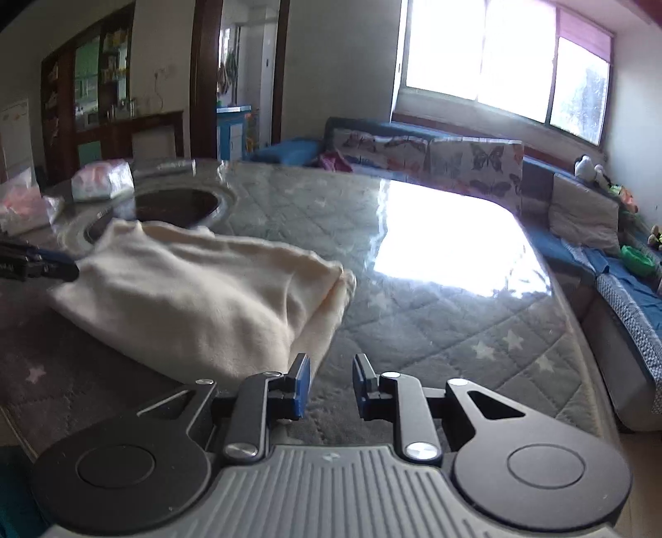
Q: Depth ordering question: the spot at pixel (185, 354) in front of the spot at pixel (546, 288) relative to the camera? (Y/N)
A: Y
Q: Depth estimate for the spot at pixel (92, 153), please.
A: About 257.3 cm
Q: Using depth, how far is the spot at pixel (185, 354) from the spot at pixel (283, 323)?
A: About 7.0 cm
